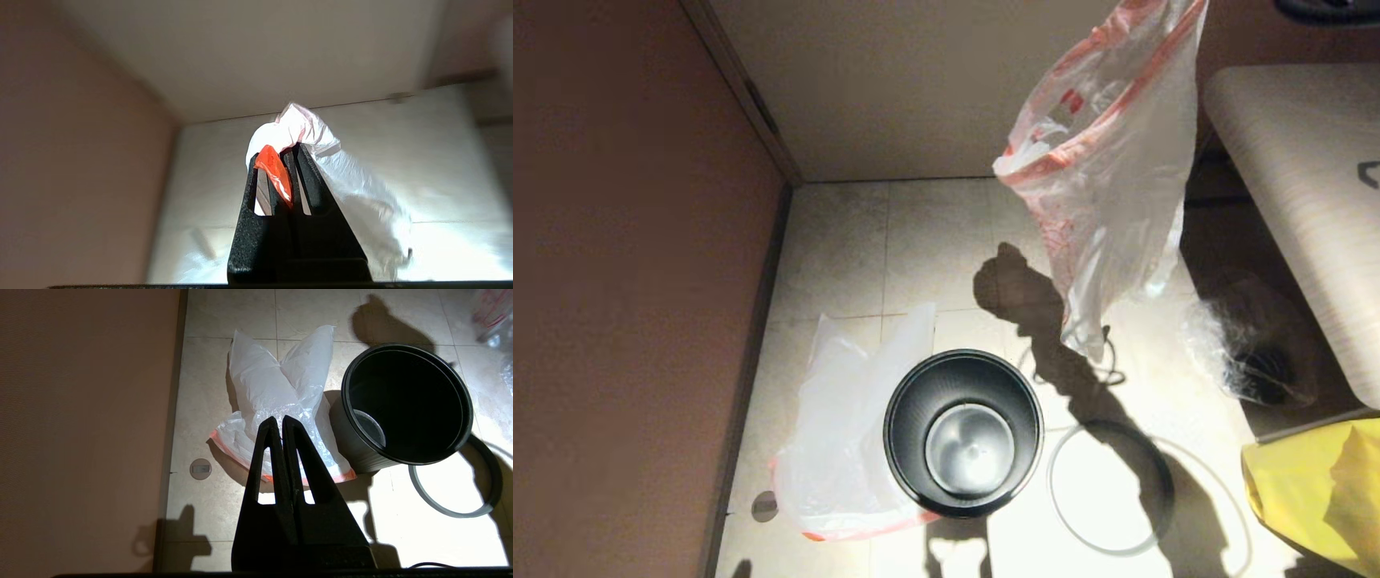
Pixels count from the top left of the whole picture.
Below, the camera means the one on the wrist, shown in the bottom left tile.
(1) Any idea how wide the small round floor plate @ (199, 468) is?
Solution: roughly 2.5 in
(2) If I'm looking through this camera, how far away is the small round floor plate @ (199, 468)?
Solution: roughly 30.2 in
